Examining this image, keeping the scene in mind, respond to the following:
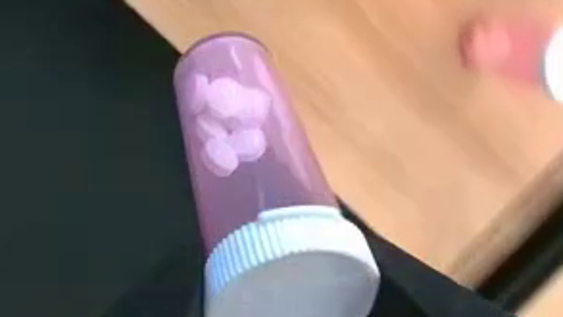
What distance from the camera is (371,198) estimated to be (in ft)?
0.951

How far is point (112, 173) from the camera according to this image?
301mm

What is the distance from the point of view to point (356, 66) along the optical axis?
270mm

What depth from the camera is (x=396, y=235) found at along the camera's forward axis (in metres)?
0.299

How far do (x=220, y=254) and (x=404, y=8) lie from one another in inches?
8.00

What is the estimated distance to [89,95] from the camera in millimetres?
288

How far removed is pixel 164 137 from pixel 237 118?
7.76 inches

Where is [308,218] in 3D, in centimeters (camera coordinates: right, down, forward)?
(0.4, 0.9, 9.0)

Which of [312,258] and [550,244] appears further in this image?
[550,244]

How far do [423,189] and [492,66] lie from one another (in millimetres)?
62

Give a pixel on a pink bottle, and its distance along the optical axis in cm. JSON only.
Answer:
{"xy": [252, 179], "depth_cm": 10.0}

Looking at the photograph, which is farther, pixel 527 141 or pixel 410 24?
pixel 527 141

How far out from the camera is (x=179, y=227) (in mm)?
317

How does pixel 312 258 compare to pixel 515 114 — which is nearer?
pixel 312 258

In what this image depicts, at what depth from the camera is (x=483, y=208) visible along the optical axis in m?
0.306

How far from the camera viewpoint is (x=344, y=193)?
0.286 metres

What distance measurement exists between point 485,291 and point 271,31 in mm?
204

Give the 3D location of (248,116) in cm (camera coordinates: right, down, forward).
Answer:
(-0.6, -0.7, 11.1)
